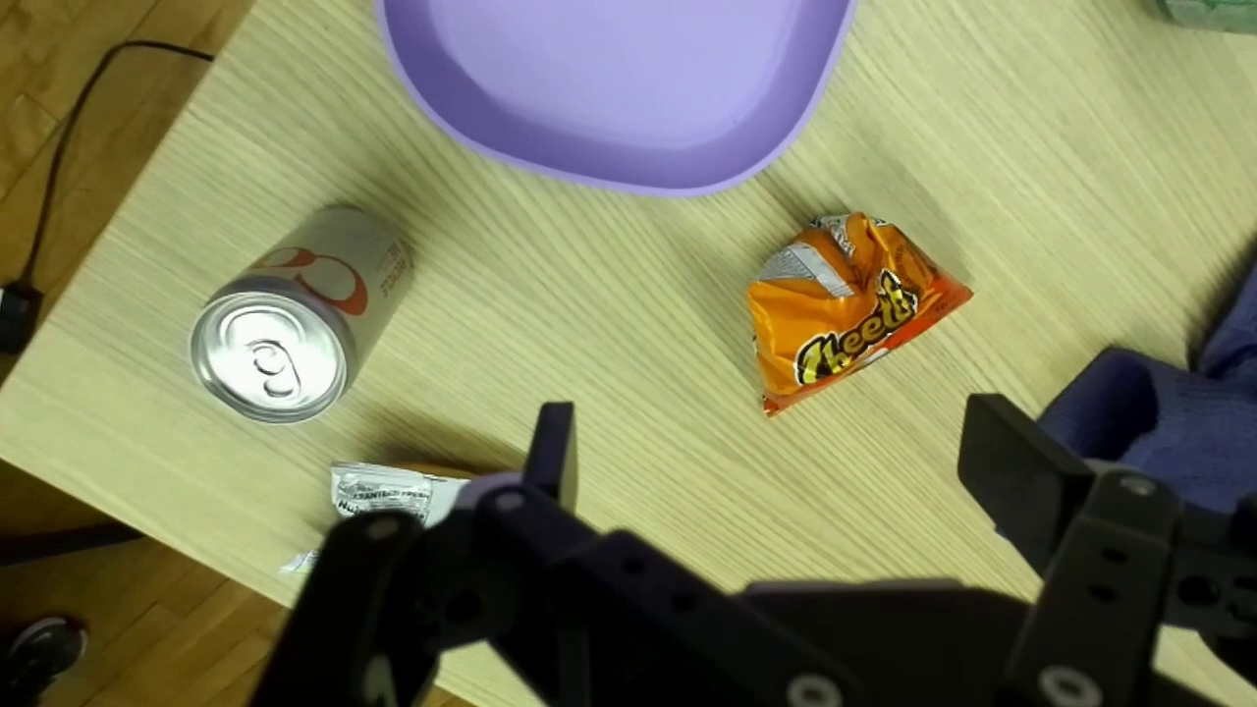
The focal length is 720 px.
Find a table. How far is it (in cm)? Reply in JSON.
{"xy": [590, 343], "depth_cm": 37.5}
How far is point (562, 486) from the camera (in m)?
0.128
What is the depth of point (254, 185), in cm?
33.2
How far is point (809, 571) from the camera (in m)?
0.455
